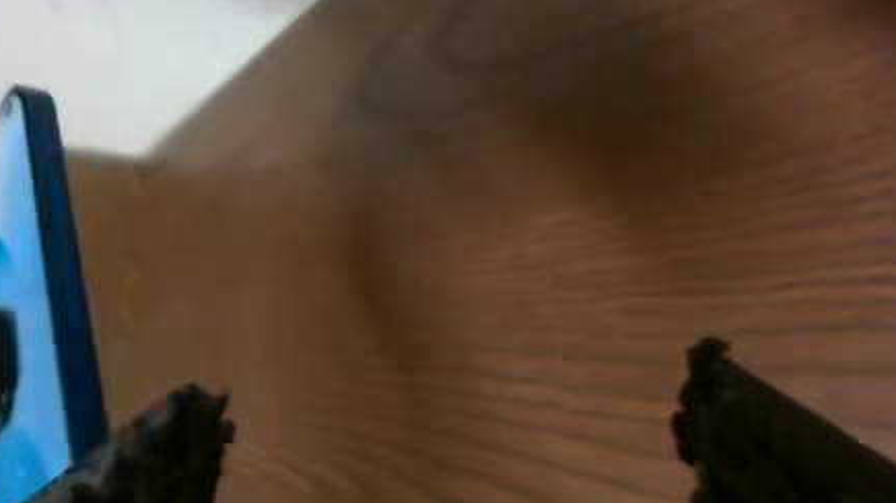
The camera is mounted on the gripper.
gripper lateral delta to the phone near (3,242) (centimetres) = left by 9.9
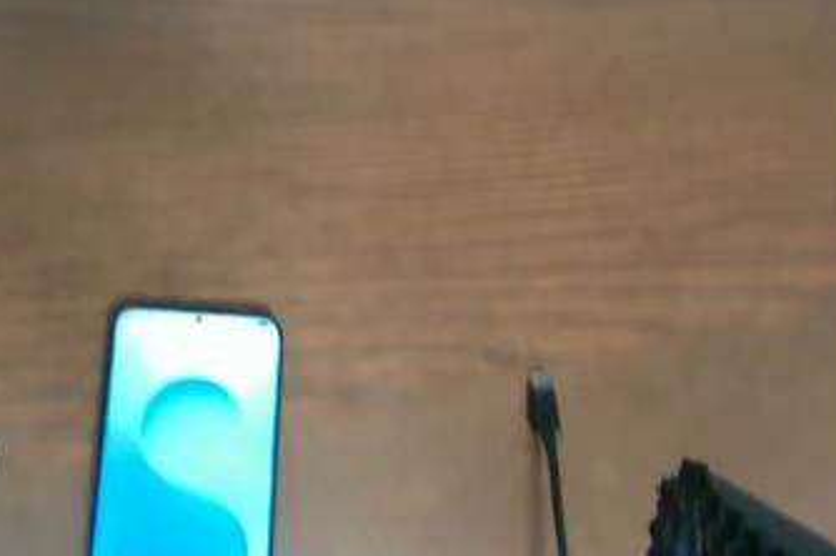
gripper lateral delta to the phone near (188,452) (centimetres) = left by 5.2
